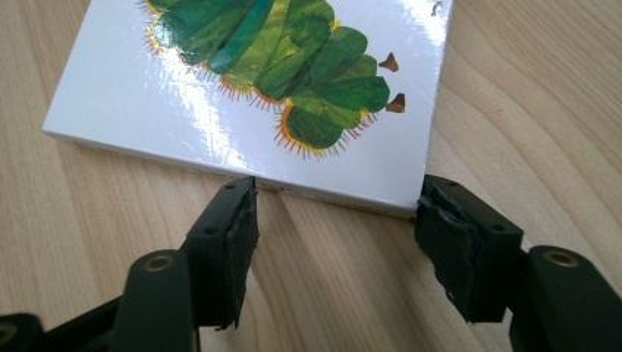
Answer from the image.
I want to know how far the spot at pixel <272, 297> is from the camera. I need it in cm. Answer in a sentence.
The camera sees the spot at pixel <272, 297> at a depth of 10.3 cm.
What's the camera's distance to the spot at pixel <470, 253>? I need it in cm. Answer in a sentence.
From the lens, the spot at pixel <470, 253> is about 6.9 cm away.
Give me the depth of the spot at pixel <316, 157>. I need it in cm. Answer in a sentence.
The depth at the spot at pixel <316, 157> is 9.8 cm.
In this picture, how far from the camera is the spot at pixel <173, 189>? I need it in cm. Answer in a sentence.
The spot at pixel <173, 189> sits 11.6 cm from the camera.
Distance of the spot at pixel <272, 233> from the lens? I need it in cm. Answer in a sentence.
The spot at pixel <272, 233> appears at a camera distance of 10.9 cm.
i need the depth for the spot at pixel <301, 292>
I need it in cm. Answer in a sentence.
Seen from the camera, the spot at pixel <301, 292> lies at a depth of 10.3 cm.
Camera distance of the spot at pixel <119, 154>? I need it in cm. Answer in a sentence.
Seen from the camera, the spot at pixel <119, 154> lies at a depth of 12.2 cm.
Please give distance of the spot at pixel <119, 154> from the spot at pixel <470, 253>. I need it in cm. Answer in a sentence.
The spot at pixel <119, 154> and the spot at pixel <470, 253> sit about 12.2 cm from each other.
